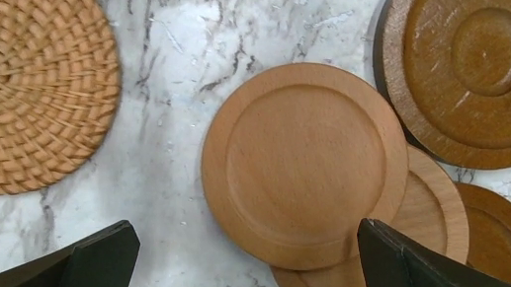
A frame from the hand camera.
the dark brown ringed wooden coaster at pixel (475, 44) side relative to gripper (left/right): right
the woven coaster at pixel (32, 67) horizontal side vs hand: left
the woven coaster at pixel (32, 67) distance from lens: 16 centimetres
axial distance tip to the dark brown ringed wooden coaster at pixel (475, 44): 8 centimetres
